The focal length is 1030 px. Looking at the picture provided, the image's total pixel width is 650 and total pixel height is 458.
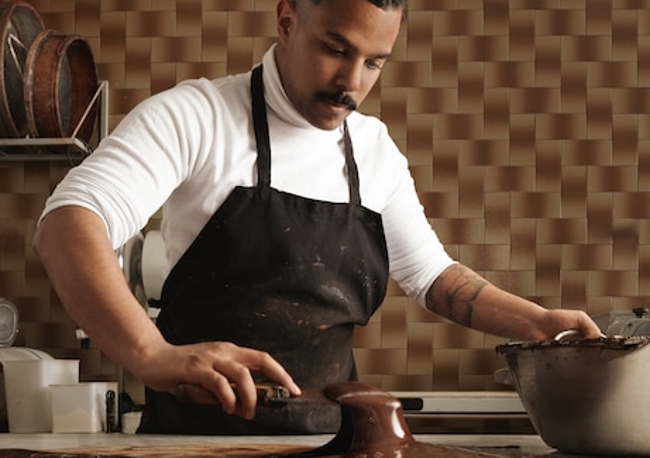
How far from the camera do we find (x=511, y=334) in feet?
6.12

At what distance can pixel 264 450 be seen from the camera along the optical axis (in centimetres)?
132

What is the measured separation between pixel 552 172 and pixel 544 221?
167mm

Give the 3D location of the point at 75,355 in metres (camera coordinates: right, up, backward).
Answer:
(-0.83, -0.43, -3.48)

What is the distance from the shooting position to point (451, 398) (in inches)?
117

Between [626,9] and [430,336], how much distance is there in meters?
1.29

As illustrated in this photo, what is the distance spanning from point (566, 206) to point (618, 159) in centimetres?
24

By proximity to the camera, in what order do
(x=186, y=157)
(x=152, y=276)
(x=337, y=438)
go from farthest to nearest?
(x=152, y=276) → (x=186, y=157) → (x=337, y=438)

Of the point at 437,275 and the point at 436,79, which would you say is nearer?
the point at 437,275

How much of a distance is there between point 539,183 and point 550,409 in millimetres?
2174

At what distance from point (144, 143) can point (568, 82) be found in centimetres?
204

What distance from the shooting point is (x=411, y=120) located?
11.4 ft

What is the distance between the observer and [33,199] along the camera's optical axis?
139 inches

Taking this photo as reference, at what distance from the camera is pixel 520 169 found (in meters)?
3.44

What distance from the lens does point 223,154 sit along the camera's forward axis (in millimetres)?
1929

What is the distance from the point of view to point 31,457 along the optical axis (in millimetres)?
1176

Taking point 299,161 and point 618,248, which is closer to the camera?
point 299,161

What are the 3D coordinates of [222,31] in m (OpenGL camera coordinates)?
(-0.35, 0.68, -3.56)

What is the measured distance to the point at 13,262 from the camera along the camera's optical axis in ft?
11.6

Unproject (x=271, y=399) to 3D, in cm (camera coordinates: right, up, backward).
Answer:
(-6, -19, -117)

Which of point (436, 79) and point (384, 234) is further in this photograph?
point (436, 79)

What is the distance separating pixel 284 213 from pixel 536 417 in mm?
731

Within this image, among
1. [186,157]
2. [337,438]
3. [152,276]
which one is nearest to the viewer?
[337,438]
